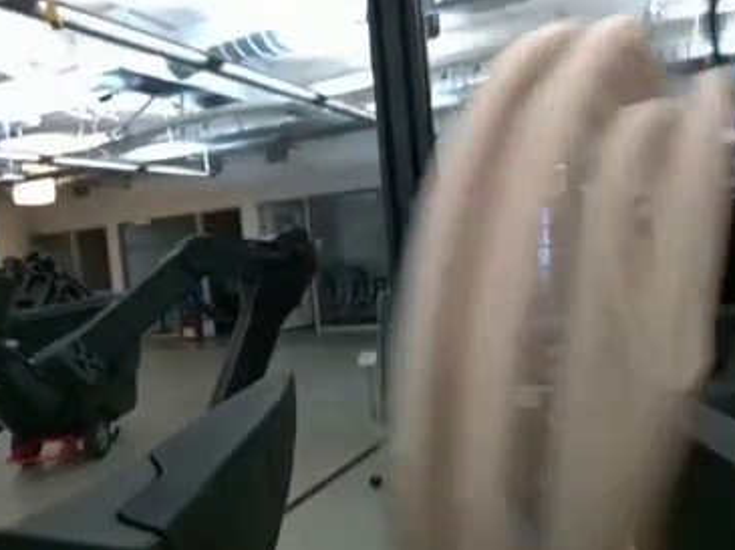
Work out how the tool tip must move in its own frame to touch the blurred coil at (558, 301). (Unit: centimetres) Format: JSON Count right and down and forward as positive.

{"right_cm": 1.0, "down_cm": -2.7, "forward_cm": -2.6}

